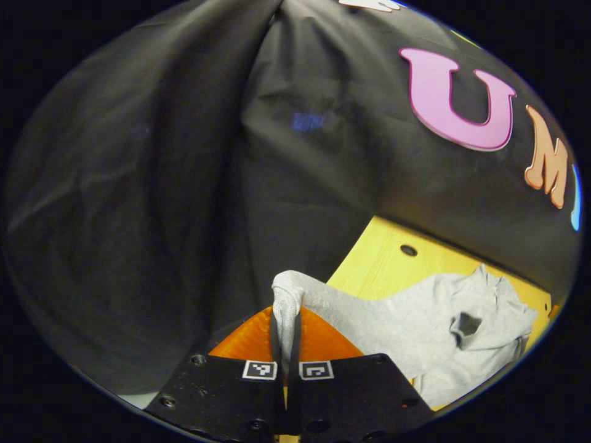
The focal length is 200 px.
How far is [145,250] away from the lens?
30.5 cm

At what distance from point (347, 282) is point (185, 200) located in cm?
37.5

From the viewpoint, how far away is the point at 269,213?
589 millimetres

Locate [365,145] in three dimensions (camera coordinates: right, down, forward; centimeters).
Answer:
(18.2, -22.3, 45.4)

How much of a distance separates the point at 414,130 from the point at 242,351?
54.0 centimetres

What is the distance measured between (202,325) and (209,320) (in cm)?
3.6

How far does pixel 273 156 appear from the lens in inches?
19.31

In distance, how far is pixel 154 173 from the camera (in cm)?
26.5

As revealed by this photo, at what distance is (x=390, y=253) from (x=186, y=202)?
1.584 ft

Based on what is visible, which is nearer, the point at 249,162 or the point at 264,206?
the point at 249,162

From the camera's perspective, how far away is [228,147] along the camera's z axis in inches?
16.67

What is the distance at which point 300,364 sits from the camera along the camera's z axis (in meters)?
0.06

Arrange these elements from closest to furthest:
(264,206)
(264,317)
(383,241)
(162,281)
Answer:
(264,317) < (162,281) < (383,241) < (264,206)

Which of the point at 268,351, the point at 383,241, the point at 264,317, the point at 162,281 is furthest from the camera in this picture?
the point at 383,241

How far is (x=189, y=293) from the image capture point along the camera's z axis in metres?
0.46

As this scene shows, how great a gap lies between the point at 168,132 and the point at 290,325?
1.156ft

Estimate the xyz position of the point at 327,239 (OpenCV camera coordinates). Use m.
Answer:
(0.102, 0.066, 0.622)

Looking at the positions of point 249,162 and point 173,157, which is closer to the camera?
point 173,157

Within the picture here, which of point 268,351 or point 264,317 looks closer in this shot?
point 268,351

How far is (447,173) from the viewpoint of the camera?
1.255 ft

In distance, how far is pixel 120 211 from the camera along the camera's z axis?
22.5 centimetres

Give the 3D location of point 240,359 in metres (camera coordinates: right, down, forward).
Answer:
(-0.024, 0.071, 0.067)

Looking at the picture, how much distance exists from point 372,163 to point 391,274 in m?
0.32
